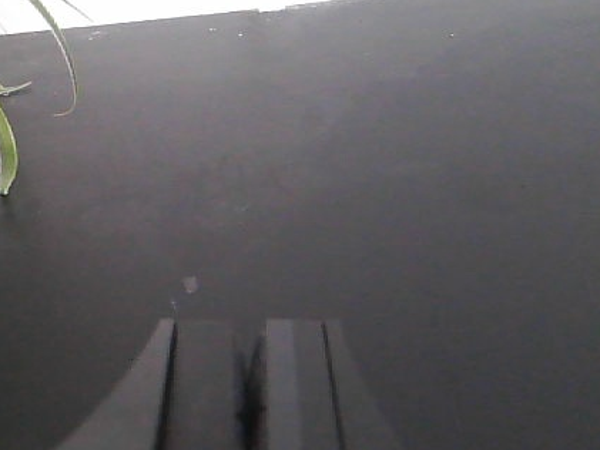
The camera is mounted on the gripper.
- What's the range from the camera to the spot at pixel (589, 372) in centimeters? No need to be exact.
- The estimated depth of the spot at pixel (589, 372) from the camera is 31 centimeters.
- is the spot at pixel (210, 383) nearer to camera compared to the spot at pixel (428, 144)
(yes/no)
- Yes
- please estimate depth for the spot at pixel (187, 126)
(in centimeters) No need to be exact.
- The z-distance from the camera to the spot at pixel (187, 126) is 55 centimeters.
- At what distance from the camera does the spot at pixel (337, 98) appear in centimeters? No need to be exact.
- In this image, the depth of the spot at pixel (337, 98) is roughly 58 centimeters.
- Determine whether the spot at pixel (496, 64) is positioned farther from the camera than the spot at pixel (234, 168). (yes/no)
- Yes
